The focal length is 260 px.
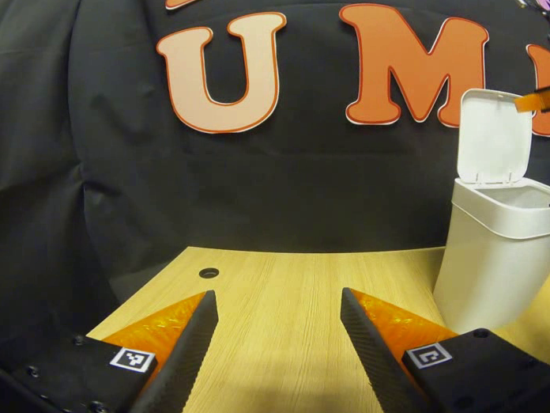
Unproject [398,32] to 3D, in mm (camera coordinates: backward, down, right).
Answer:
(-359, -400, 260)

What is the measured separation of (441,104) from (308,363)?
63.0 centimetres

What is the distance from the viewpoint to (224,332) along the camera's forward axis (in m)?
0.426

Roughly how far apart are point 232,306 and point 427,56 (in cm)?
74.1

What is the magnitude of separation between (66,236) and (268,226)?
1.758 feet

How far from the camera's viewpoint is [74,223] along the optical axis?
1.647 feet

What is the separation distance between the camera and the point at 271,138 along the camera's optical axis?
0.528 m

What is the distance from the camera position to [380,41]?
1.243 ft

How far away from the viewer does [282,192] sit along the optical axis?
0.589 m

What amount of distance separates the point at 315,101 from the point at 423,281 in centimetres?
52.8

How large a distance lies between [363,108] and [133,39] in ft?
1.950

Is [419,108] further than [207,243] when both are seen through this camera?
No

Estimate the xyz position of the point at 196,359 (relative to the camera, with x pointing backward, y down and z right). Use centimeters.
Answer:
(-9.4, 8.2, -3.6)

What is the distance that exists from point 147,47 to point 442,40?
0.694 metres

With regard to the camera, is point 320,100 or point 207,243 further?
point 207,243

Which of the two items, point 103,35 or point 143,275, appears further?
point 143,275

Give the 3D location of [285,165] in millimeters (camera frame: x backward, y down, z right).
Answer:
(-552, -102, 24)

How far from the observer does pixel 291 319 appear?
0.458 metres

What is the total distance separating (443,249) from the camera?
61.4 cm

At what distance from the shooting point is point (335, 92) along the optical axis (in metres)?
0.460

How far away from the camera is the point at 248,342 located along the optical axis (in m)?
0.402
